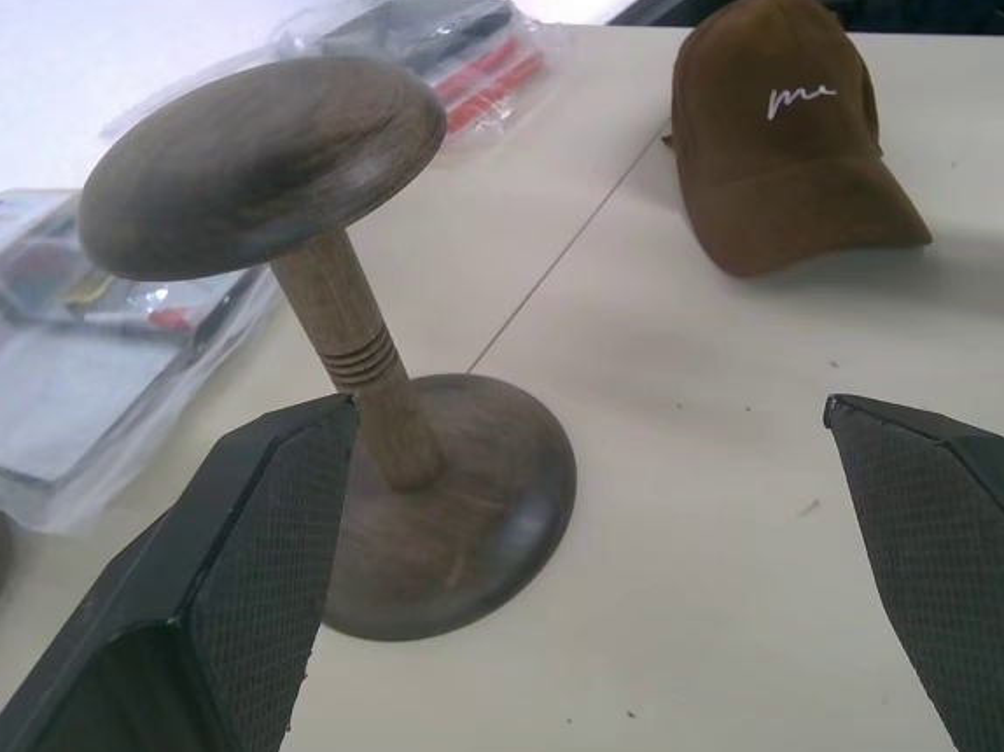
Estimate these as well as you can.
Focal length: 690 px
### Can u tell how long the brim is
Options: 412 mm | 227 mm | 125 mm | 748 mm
125 mm

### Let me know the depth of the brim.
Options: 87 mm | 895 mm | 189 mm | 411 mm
411 mm

